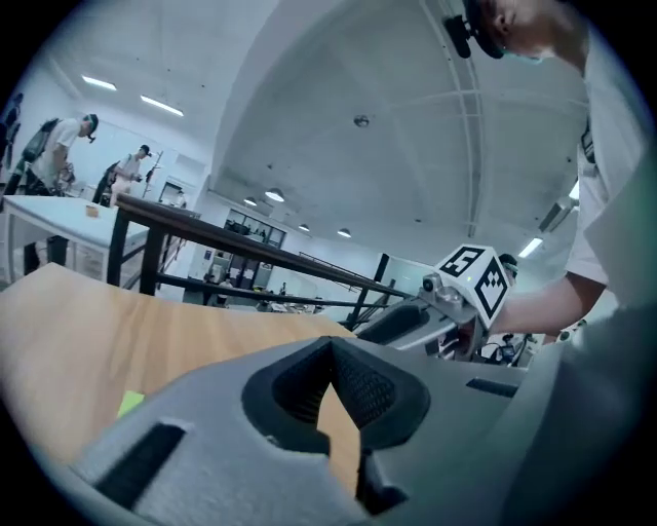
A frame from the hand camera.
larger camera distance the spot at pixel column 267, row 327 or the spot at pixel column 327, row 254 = The spot at pixel column 327, row 254.
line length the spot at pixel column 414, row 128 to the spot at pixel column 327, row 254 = 5.63 metres.
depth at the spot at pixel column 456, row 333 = 0.13 metres.
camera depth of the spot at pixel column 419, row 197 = 3.66 metres.
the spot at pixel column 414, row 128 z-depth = 1.93 metres.
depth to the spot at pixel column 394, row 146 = 2.47 metres.
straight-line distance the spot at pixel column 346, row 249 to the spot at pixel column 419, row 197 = 3.71 metres.
